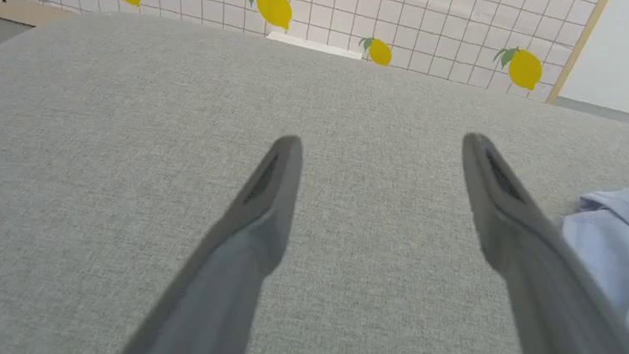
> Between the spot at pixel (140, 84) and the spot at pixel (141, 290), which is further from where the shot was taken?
the spot at pixel (140, 84)
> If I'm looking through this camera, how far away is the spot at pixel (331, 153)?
29.5 cm
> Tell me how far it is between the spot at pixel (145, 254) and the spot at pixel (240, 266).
15.8 cm
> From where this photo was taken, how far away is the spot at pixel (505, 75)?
89.5 cm
